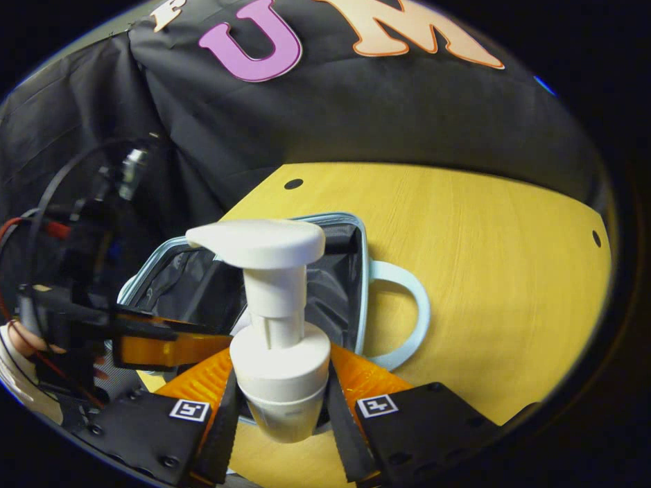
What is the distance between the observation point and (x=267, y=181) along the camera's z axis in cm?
68.3

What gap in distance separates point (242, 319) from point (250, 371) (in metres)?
0.24

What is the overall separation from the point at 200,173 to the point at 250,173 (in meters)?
0.26

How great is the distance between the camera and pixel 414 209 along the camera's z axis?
17.05 inches

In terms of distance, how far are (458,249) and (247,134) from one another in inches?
27.45

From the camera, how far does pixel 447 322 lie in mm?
249

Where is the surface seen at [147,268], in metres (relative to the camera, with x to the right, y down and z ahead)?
(-0.369, 0.058, 0.352)

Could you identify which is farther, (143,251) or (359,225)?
(143,251)

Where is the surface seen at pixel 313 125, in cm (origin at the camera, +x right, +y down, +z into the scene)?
(-1.8, -37.0, 53.1)

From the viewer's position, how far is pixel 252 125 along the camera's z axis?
584mm

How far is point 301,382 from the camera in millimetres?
76

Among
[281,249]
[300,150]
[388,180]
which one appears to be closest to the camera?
[281,249]

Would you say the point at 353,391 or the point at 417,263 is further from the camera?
the point at 417,263

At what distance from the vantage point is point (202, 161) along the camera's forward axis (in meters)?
0.78

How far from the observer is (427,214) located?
41.5 centimetres

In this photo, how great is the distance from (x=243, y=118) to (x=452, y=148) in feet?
2.00

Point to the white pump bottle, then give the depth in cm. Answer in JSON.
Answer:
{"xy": [278, 353], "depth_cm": 8.0}

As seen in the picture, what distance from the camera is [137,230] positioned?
67.1cm

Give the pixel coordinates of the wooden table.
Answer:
(496, 257)
